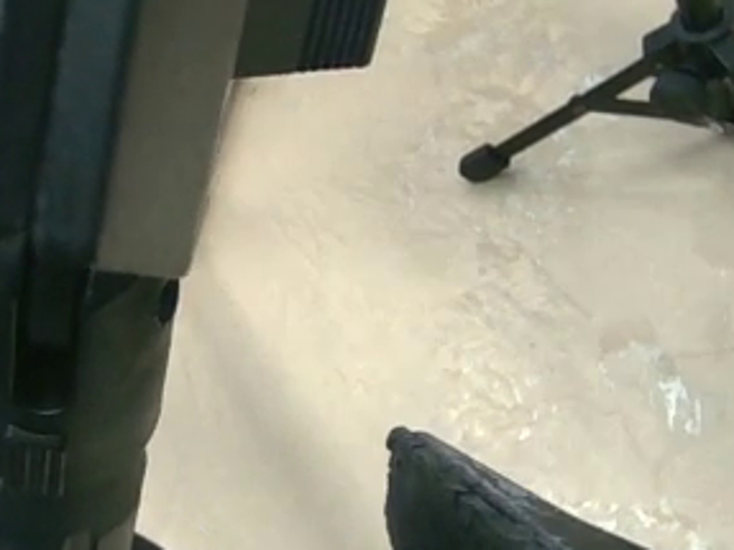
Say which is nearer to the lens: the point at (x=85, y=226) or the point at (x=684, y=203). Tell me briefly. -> The point at (x=85, y=226), I think.
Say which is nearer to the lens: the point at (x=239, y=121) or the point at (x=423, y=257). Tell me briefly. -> The point at (x=423, y=257), I think.
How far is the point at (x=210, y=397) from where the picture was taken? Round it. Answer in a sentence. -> It's about 54 centimetres away.
